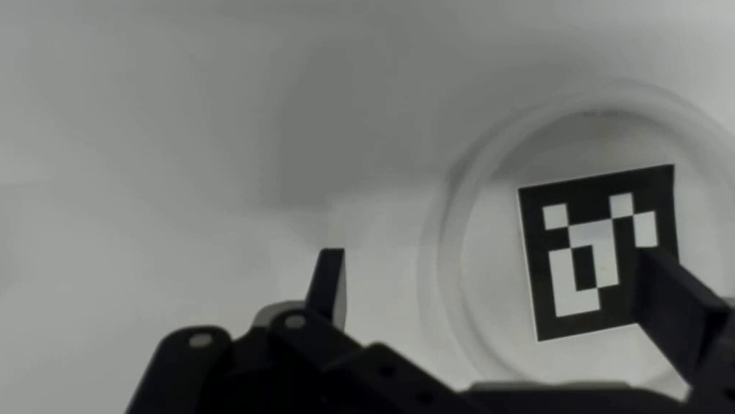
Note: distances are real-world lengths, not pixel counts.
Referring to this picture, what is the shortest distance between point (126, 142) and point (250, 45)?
2.03 inches

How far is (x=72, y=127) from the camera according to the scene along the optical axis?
17.6 centimetres

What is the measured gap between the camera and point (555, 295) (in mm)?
187

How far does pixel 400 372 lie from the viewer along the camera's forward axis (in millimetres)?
91

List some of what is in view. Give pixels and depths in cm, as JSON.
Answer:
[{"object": "lid", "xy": [495, 272], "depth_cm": 18.6}]

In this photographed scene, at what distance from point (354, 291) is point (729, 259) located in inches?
5.36

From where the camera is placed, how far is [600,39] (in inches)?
6.98

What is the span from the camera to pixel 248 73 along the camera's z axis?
17.5 centimetres

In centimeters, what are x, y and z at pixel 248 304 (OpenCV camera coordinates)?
(-4.0, 3.3, 18.5)

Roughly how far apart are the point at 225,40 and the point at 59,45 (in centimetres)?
5.2

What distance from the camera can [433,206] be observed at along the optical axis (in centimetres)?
18.2

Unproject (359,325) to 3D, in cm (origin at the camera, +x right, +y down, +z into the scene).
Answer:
(-0.3, 4.1, 18.6)

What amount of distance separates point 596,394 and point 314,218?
110 mm

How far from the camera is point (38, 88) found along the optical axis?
0.175 metres

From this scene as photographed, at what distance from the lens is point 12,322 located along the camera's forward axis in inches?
7.23

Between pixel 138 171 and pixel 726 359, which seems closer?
pixel 726 359
